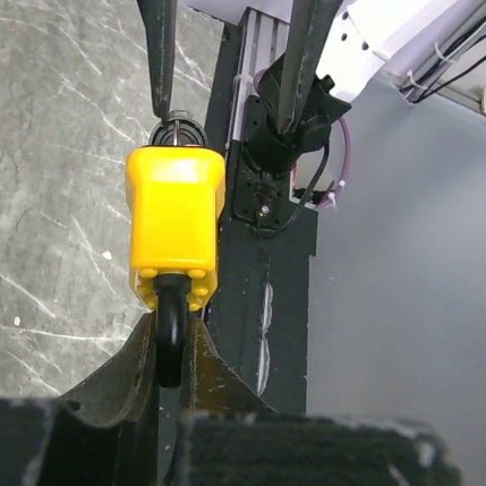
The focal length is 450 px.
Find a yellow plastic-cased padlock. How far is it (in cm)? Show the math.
Position in the image: (176, 184)
Opposite edges: (131, 228), (216, 228)
Apparent size = 216 - 131 = 85 px
True size ≈ 2.2 cm
Distance = focal length · true size / apparent size = 450 · 2.2 / 85 = 11.6 cm
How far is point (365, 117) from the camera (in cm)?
66.9
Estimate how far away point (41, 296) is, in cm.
40.8
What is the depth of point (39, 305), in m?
0.404
